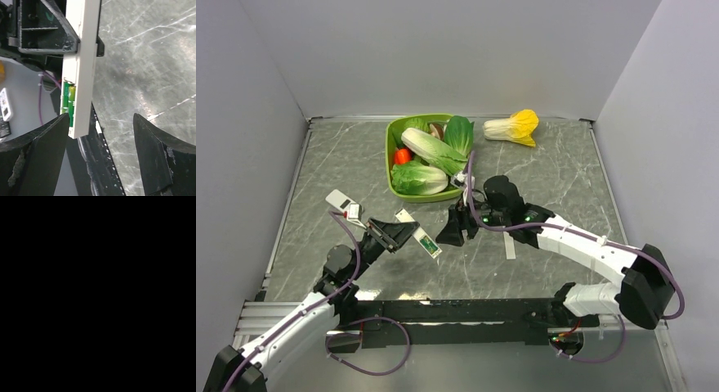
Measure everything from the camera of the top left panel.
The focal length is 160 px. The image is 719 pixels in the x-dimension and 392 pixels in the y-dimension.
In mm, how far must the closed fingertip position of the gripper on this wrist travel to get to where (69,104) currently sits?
38

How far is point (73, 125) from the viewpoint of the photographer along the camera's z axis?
16.9 cm

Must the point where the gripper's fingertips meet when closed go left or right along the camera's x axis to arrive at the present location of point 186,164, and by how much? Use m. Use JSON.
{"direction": "right", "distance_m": 0.025}

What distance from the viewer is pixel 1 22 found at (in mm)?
251

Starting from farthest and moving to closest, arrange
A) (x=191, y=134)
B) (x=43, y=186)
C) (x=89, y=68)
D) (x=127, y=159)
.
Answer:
(x=127, y=159)
(x=191, y=134)
(x=89, y=68)
(x=43, y=186)

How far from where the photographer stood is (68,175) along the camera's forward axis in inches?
15.69

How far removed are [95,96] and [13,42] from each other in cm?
23.6

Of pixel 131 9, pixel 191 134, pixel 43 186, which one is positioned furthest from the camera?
pixel 131 9

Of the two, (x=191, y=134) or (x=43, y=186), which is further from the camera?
(x=191, y=134)

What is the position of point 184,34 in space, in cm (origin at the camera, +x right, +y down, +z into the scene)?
(16.4, -12.1, 29.4)

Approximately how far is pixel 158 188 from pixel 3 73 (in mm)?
759

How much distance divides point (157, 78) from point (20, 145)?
0.939 ft

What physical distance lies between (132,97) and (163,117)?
75mm

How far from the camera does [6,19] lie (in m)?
0.243

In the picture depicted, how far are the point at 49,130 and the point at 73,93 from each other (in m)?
0.065

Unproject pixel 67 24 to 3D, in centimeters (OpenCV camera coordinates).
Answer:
(-2.8, -6.7, 14.8)

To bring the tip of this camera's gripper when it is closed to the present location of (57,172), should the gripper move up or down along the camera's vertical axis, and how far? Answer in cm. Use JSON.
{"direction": "down", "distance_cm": 3.7}

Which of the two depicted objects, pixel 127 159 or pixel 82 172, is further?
pixel 82 172

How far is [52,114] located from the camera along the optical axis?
1.552ft

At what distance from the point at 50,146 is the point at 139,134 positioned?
0.062m

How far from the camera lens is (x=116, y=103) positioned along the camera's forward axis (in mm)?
357

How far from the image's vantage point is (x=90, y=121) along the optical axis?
15.32 inches

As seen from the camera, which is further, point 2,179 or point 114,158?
point 114,158

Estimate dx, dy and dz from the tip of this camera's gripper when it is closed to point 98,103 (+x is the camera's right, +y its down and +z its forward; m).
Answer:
(-0.001, -0.005, 0.237)

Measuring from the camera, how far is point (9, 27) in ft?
0.795

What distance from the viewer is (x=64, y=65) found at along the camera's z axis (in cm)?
16.7

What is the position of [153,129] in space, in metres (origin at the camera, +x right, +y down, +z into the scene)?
(0.035, 0.020, 0.100)
